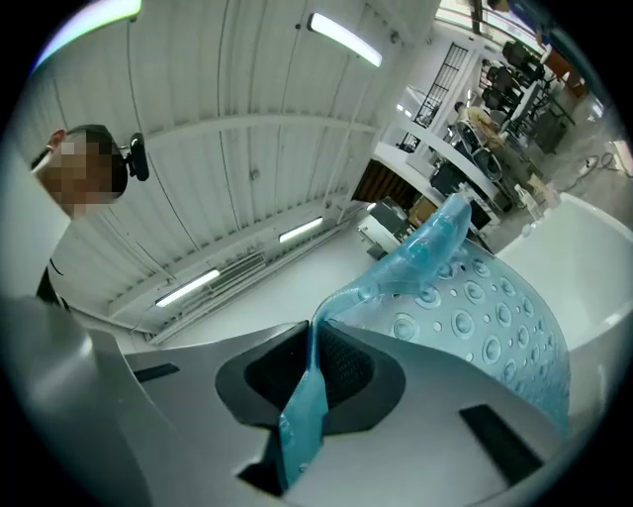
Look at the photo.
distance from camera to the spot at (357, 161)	312 cm
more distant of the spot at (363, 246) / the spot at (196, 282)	the spot at (363, 246)
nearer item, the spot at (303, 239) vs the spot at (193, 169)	the spot at (193, 169)
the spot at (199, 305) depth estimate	252 cm
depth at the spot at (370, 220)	587 cm
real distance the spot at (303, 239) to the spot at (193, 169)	326 cm
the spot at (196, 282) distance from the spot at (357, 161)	401 cm
